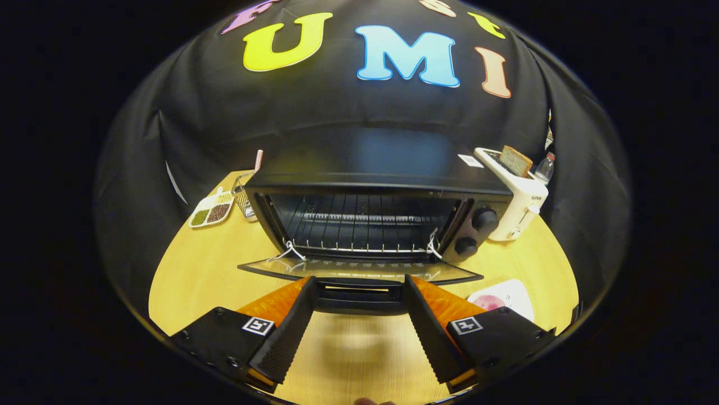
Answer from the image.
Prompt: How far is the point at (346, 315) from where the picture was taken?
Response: 21.3 centimeters

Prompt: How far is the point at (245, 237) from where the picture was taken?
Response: 33.4 centimeters

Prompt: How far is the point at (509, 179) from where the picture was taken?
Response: 26.1 centimeters

